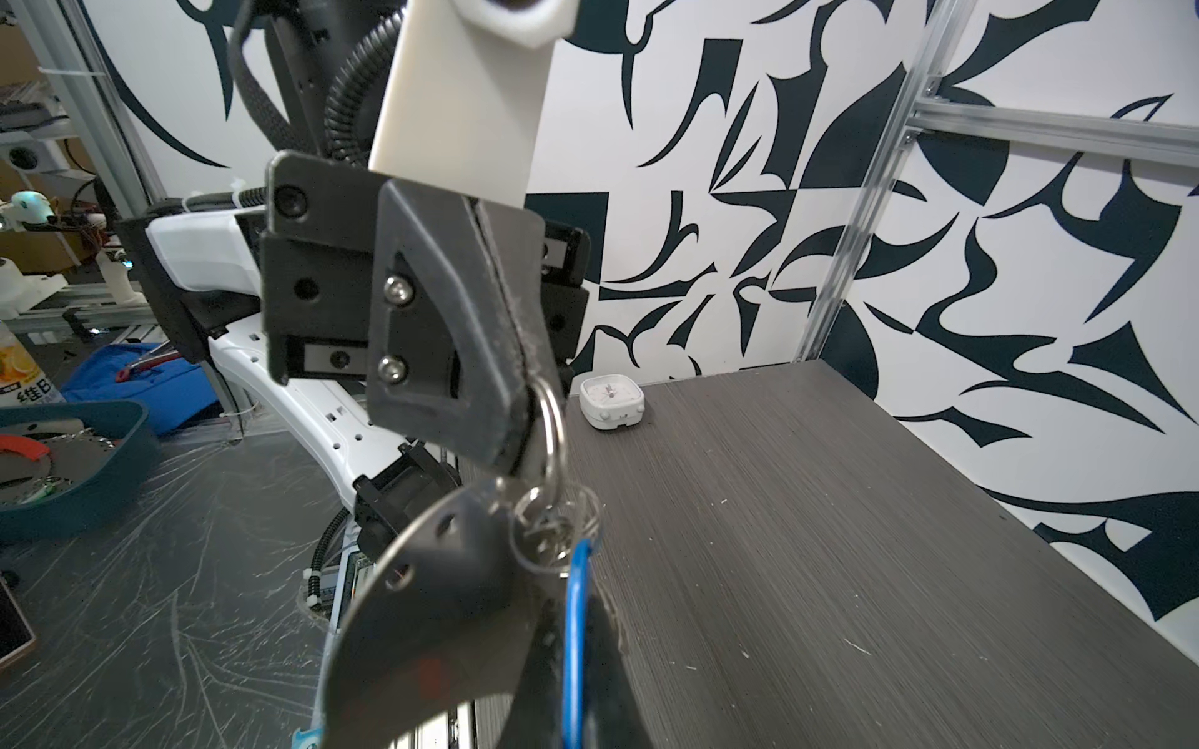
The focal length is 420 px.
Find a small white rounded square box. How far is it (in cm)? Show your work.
Position in the image: (609, 396)
Edges: (580, 407), (644, 396)
Size in pixels = sqrt((644 - 580)**2 + (407 - 396)**2) = 65 px
True size ~ 9.8 cm
Distance = focal length * true size / size in pixels = 420 * 9.8 / 65 = 63.3 cm
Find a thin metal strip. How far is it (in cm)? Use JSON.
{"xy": [1068, 136], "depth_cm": 48.1}
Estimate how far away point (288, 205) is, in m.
0.106
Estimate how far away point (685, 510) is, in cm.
53.6
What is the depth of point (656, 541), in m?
0.500
